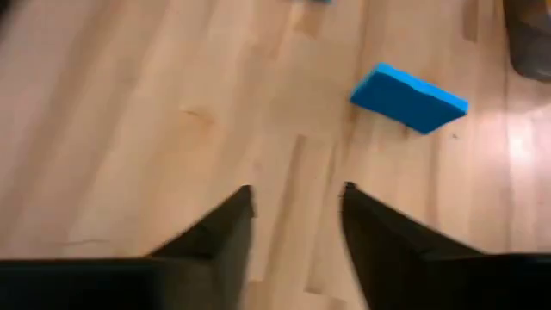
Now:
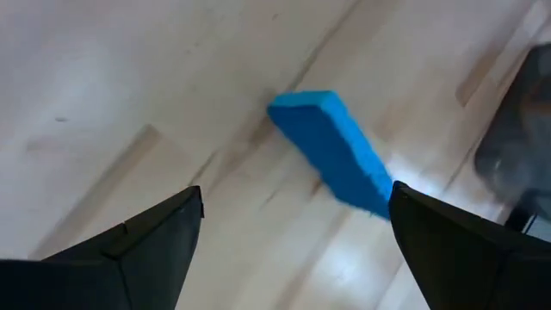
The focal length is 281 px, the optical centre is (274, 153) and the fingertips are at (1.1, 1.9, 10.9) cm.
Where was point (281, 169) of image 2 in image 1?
[377, 130]
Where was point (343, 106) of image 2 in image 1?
[392, 65]
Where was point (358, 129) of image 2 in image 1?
[411, 76]
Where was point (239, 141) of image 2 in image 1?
[345, 123]
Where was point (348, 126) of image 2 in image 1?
[404, 76]
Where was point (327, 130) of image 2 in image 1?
[393, 84]
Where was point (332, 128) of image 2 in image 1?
[395, 81]
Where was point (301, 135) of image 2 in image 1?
[378, 101]
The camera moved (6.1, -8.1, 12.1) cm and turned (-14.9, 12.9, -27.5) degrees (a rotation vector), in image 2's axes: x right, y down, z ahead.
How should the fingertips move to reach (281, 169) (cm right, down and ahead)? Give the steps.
Same point in image 1: (377, 130)
Lens distortion: small
Without the rotation = (377, 130) rotated by (14.9, -12.9, 27.5) degrees = (330, 95)
Shift in y = 95 − 169 = -74 px
Pixels from centre = 95 − 153 = -58 px
Depth = (focal length × move down − pixels from centre × move ahead) / shift = (281 × (-8.1) − (-58) × 12.1) / (-74) = (-2276.1 − (-701.8)) / (-74) = -1574.3 / (-74) = 21.3 cm
Right of the camera = (x − centre x) × depth / focal length = (281 − 274) × 21.3 / 281 = 0.5 cm
Down from the camera = (y − centre y) × depth / focal length = (169 − 153) × 21.3 / 281 = 1.2 cm
Offset = (right, down, depth) − fingertips = (0.5, 1.2, 21.3) − (1.1, 1.9, 10.9) = (-0.6, -0.7, 10.4) cm
Would closing now pinch that exact spot? no
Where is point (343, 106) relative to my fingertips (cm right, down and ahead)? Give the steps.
Same point in image 1: (392, 65)
Lens distortion: small
Without the rotation = (392, 65) rotated by (14.9, -12.9, 27.5) degrees = (376, 44)
Shift in y = 44 − 106 = -62 px
Pixels from centre = 44 − 153 = -109 px
Depth = (focal length × move down − pixels from centre × move ahead) / shift = (281 × (-8.1) − (-109) × 12.1) / (-62) = (-2276.1 − (-1318.9)) / (-62) = -957.2 / (-62) = 15.4 cm
Right of the camera = (x − centre x) × depth / focal length = (343 − 274) × 15.4 / 281 = 3.8 cm
Down from the camera = (y − centre y) × depth / focal length = (106 − 153) × 15.4 / 281 = -2.6 cm
Offset = (right, down, depth) − fingertips = (3.8, -2.6, 15.4) − (1.1, 1.9, 10.9) = (2.7, -4.5, 4.5) cm
Would closing now pinch that exact spot? no
